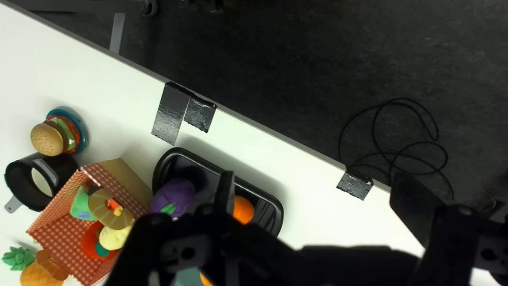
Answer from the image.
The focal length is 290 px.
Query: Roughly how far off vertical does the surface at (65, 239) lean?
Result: 11°
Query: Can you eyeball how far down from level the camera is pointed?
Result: 63°
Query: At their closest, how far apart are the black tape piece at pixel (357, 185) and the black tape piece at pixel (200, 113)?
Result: 24.0 cm
